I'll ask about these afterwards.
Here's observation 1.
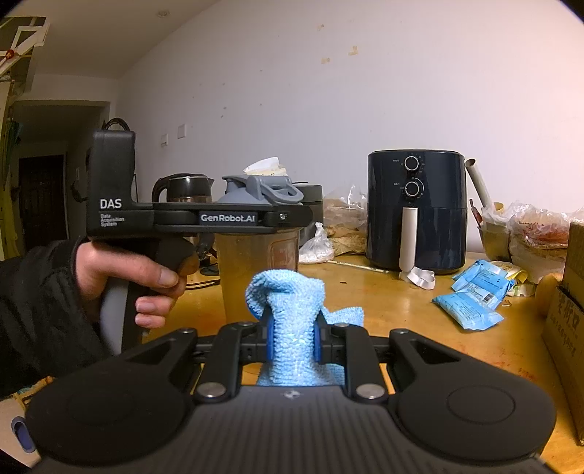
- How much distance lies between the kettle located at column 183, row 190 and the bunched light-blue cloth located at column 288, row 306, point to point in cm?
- Around 83.7 cm.
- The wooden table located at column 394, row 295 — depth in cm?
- Roughly 46.8 cm.
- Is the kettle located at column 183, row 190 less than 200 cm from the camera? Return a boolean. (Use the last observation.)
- true
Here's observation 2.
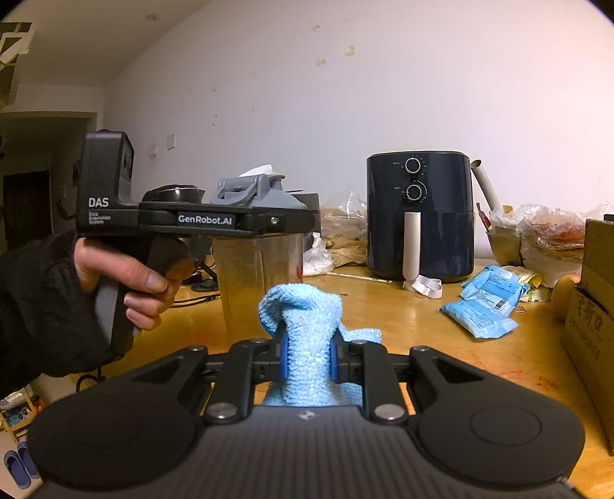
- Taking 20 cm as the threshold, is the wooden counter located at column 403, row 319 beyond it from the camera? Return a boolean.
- true
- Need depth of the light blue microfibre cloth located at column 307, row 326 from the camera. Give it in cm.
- About 11.5 cm.
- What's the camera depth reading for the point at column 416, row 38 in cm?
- Somewhere near 79.8 cm.
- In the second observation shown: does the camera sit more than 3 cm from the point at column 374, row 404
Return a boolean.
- true
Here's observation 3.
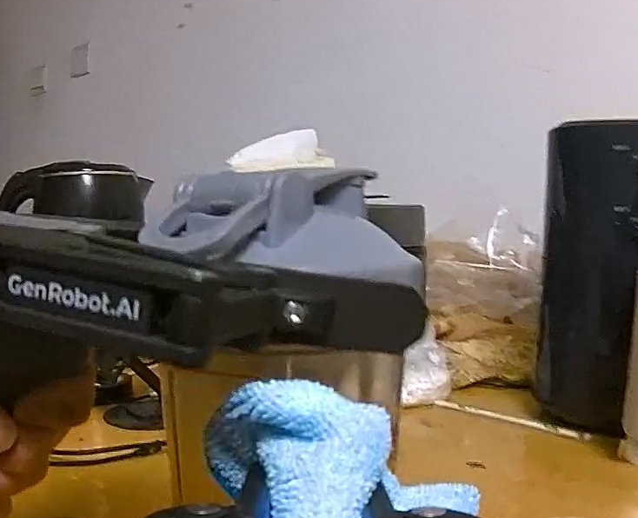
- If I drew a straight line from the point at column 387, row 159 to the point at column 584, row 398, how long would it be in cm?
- Around 68.8 cm, point to point.
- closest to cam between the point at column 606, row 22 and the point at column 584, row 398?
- It's the point at column 584, row 398.
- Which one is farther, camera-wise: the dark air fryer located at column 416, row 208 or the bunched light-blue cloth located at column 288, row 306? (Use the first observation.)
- the dark air fryer
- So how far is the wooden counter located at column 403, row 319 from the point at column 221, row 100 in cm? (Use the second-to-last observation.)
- About 142.6 cm apart.
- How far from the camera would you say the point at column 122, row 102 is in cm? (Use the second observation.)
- 185.1 cm or so.
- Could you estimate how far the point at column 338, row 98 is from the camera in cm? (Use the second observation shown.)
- Maybe 101.8 cm.
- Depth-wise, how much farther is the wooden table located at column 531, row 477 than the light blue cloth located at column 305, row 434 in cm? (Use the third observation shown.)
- 33.0 cm.
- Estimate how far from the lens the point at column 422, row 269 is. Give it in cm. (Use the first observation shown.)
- It's about 52.2 cm away.
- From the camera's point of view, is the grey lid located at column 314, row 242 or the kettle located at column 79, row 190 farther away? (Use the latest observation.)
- It's the kettle.
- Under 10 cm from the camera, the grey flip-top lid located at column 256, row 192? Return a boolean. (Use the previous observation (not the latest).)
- false
